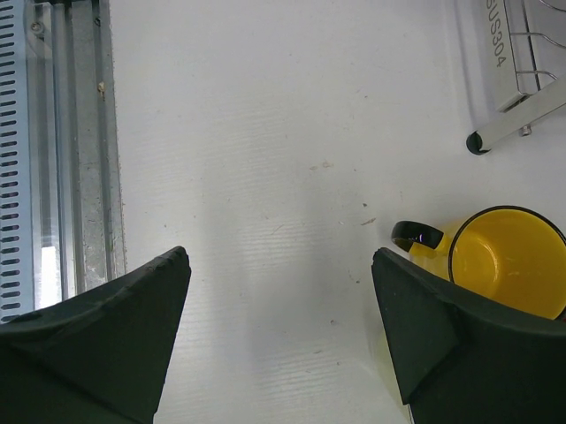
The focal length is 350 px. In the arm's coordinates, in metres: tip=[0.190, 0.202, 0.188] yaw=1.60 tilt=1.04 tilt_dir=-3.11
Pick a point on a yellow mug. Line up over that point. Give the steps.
Yellow mug: pixel (504, 253)
Going straight down, the gripper lands at: (285, 263)
Gap right in the image: about 0.192 m
Gap up in the image: about 0.007 m
Image right, in the arm's axes = (cos(yaw), sin(yaw)) = (cos(1.60), sin(1.60)) = (-0.029, 1.000)
Image up, in the arm's axes = (-sin(yaw), cos(yaw)) = (-1.000, -0.029)
Move = gap right * image right + gap up * image up = 0.192 * (-0.029, 1.000) + 0.007 * (-1.000, -0.029) = (-0.013, 0.192) m
Goal = tip + move = (0.190, 0.202) + (-0.013, 0.192) = (0.177, 0.394) m
Distance to move = sqrt((-0.013)^2 + 0.192^2) = 0.192 m
Already lined up (within 0.02 m)? 0.192 >= 0.02, so no
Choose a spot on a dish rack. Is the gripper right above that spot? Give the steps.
Dish rack: pixel (529, 90)
Going straight down, the gripper lands at: (285, 263)
Gap right in the image: about 0.193 m
Gap up in the image: about 0.133 m
Image right, in the arm's axes = (cos(yaw), sin(yaw)) = (cos(1.60), sin(1.60)) = (-0.029, 1.000)
Image up, in the arm's axes = (-sin(yaw), cos(yaw)) = (-1.000, -0.029)
Move = gap right * image right + gap up * image up = 0.193 * (-0.029, 1.000) + 0.133 * (-1.000, -0.029) = (-0.139, 0.189) m
Goal = tip + move = (0.190, 0.202) + (-0.139, 0.189) = (0.051, 0.391) m
Distance to move = sqrt((-0.139)^2 + 0.189^2) = 0.235 m
Lined up (within 0.02 m)? 0.235 >= 0.02, so no
